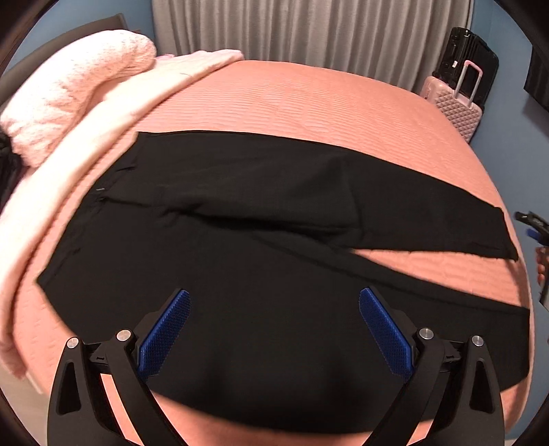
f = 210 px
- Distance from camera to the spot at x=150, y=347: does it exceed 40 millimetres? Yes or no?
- Yes.
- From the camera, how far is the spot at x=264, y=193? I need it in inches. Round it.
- 11 inches.
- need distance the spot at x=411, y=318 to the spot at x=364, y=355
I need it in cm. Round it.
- 8 centimetres.
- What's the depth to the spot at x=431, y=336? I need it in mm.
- 61 millimetres.
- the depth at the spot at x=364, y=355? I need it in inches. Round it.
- 7 inches.
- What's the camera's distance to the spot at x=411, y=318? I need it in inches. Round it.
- 8 inches.
